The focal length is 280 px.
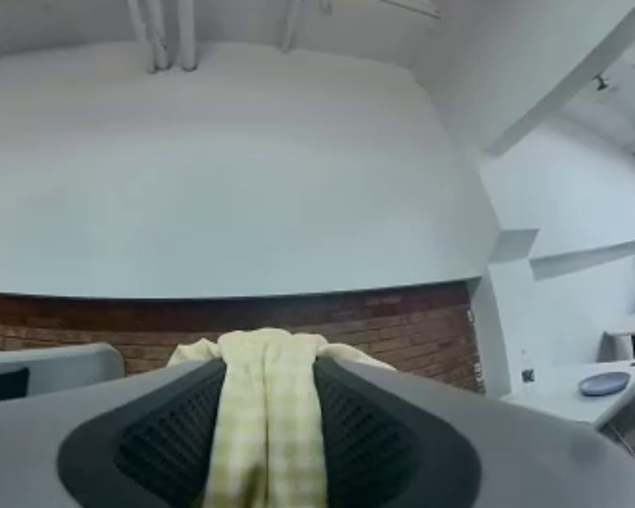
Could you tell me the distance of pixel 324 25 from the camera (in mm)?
1571

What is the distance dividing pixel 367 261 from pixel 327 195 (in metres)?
0.388

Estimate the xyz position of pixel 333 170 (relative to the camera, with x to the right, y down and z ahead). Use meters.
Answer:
(0.092, -0.444, 1.490)

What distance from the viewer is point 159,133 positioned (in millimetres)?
1241

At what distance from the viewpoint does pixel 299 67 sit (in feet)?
5.418

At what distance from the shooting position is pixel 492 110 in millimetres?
1474

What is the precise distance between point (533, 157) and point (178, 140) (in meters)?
2.520

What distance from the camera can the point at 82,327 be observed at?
1.028m

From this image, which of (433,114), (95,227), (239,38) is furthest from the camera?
(433,114)

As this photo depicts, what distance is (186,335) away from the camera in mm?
1179

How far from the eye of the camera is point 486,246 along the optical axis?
5.155 ft

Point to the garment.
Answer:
(252, 499)

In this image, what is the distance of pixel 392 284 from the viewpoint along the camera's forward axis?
56.06 inches

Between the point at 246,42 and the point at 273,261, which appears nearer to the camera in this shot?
the point at 273,261

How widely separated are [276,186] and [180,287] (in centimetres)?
66.3

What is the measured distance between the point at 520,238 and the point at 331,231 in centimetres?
117.2

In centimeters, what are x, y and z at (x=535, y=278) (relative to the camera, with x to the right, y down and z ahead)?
(154.0, 20.0, 181.1)

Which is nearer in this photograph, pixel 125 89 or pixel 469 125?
pixel 125 89
